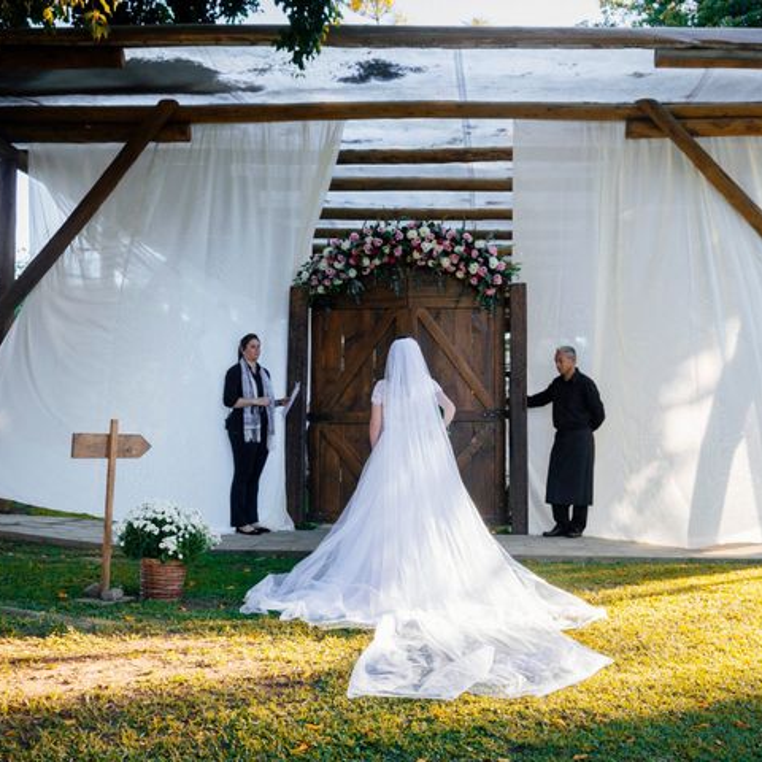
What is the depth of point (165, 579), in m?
6.109
